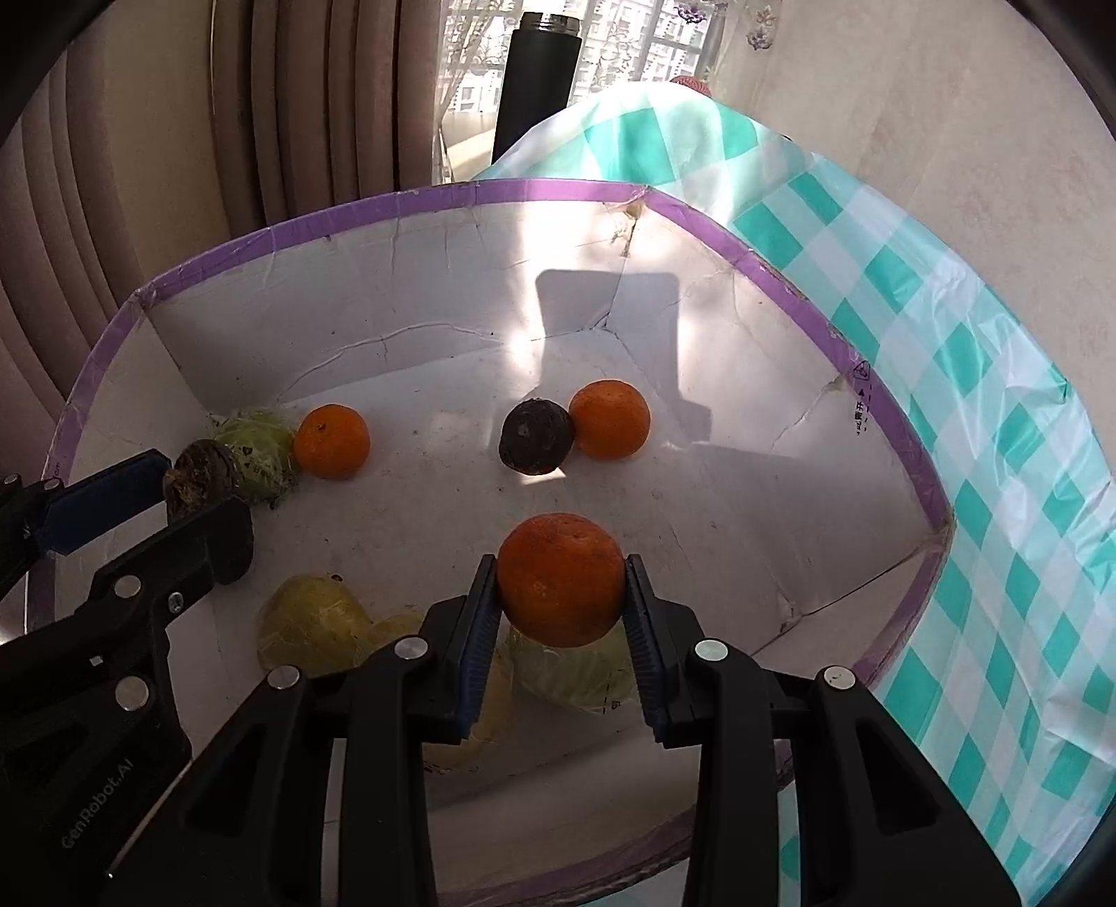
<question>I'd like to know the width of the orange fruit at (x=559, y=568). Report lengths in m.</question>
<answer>~0.033m</answer>
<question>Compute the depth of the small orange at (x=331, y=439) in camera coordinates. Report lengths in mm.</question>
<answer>~193mm</answer>
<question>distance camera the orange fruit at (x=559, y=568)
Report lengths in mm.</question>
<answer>~104mm</answer>
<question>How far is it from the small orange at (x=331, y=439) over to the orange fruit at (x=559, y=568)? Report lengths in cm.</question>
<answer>~15.0cm</answer>
